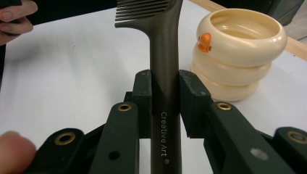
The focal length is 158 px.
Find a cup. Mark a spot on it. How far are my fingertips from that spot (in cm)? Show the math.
Where the fingertips would meet: at (165, 96), depth ≈ 11.2 cm
Cup: at (237, 50), depth ≈ 16.7 cm
Ahead = object depth − fingertip depth = 16.7 − 11.2 = 5.5 cm
Right of the fingertips ≈ 8.0 cm
Down from the fingertips ≈ -4.4 cm
Total distance = √(ahead² + right² + down²) = √(5.5² + 8.0² + (-4.4)²) = 10.7 cm
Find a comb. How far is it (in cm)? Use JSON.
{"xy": [164, 65], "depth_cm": 9.3}
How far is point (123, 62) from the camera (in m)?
0.300
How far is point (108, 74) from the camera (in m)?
0.278
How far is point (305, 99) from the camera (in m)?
0.234
